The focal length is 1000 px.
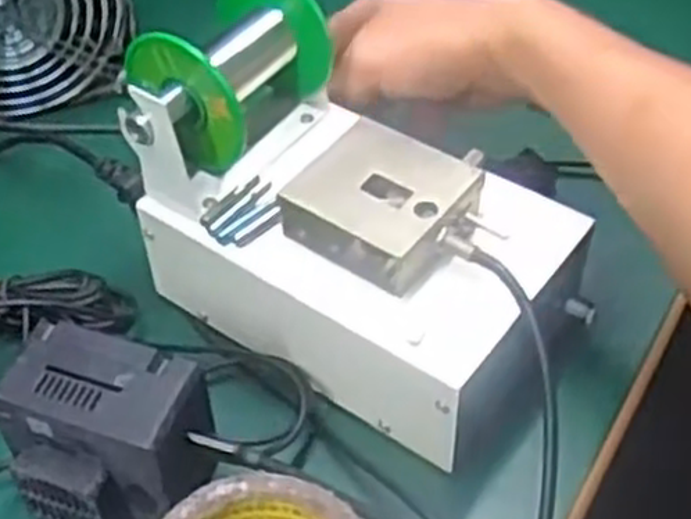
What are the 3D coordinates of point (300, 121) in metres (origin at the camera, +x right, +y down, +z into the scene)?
(-0.023, -0.069, 0.501)

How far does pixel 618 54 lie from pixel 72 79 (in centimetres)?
32.3

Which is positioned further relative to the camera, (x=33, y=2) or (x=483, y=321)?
(x=33, y=2)

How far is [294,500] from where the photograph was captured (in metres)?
0.389

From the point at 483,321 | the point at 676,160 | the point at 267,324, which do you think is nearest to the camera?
the point at 676,160

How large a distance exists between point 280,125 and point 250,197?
0.052 meters

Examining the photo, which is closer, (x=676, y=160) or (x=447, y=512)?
(x=676, y=160)

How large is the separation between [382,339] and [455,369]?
0.106 feet

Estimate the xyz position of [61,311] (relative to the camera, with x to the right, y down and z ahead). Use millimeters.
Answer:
(-139, 26, 482)

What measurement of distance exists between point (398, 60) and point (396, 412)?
16.9 centimetres

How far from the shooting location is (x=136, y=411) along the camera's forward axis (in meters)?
0.389

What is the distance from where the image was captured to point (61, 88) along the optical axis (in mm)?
589

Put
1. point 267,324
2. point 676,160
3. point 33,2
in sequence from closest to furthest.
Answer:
1. point 676,160
2. point 267,324
3. point 33,2

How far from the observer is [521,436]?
441 mm

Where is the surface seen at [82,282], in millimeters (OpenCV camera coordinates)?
(-130, 11, 488)

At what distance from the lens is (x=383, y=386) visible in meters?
0.451

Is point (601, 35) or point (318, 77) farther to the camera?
point (318, 77)

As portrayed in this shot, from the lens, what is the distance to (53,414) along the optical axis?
0.388 metres

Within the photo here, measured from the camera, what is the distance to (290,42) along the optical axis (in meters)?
0.482

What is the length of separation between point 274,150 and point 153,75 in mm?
72

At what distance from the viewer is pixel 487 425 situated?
446 mm

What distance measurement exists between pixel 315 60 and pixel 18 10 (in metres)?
0.195

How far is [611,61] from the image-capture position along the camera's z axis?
1.409ft
